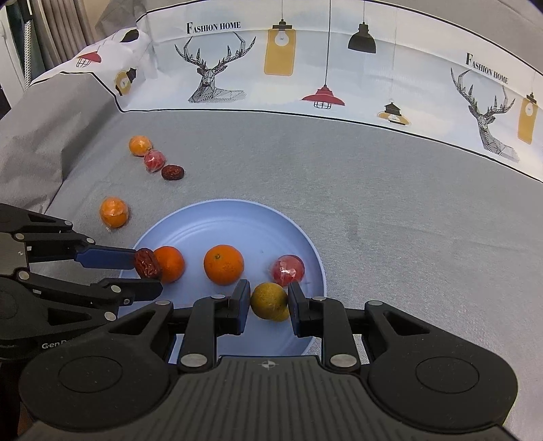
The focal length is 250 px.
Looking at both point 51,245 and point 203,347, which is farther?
point 51,245

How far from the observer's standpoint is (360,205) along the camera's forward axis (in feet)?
0.96

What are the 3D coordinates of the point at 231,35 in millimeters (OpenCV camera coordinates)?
(-83, -423, 435)

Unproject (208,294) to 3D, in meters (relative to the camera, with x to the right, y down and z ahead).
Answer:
(-0.058, 0.064, 0.234)

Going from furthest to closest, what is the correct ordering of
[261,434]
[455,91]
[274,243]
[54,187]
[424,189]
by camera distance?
[455,91]
[54,187]
[424,189]
[274,243]
[261,434]

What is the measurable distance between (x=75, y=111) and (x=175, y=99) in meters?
0.22

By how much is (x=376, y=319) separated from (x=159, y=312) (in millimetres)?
76

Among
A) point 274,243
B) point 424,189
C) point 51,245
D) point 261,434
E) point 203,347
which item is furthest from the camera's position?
point 424,189

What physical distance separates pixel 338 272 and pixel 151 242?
19.9 cm

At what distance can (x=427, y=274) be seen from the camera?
233 millimetres

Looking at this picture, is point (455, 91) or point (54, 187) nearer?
point (54, 187)

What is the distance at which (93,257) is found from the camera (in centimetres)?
16.1

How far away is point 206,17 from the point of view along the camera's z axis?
406 mm

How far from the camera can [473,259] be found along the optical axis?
235mm

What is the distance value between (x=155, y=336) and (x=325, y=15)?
0.57m

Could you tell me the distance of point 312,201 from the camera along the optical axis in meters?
0.30

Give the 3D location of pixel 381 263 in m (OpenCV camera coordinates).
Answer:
(0.117, 0.037, 0.246)

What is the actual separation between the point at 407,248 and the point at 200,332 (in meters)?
0.25

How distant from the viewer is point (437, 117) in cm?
39.6

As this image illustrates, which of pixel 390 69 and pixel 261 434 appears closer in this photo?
pixel 261 434

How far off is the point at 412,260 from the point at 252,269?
173 millimetres

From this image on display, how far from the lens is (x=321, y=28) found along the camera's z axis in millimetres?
389

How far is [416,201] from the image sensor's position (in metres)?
0.29
